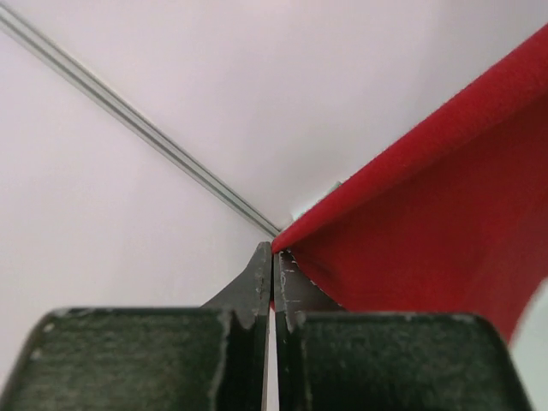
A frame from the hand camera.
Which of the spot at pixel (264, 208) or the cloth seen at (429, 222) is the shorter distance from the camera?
the cloth seen at (429, 222)

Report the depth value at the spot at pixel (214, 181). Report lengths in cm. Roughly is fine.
about 83 cm

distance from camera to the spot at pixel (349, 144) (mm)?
about 848 mm

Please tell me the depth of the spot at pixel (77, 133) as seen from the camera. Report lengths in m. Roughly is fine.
about 0.57 m

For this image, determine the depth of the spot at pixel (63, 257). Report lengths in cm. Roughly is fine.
about 42 cm

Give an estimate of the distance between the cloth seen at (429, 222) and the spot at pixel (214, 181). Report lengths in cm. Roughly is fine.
about 72 cm

